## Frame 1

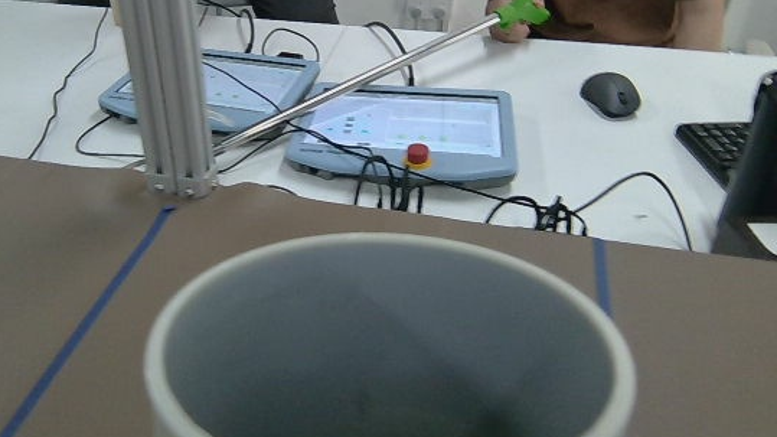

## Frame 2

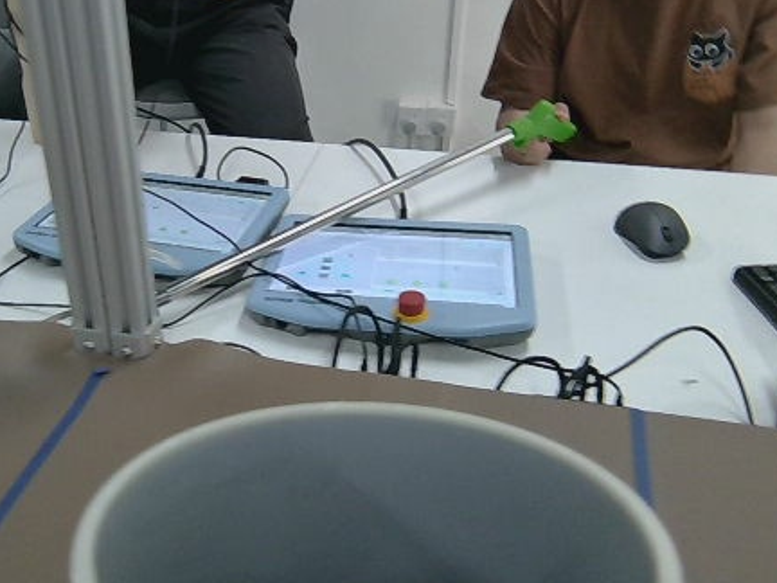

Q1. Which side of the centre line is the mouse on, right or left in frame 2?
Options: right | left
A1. right

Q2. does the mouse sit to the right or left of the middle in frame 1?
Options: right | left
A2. right

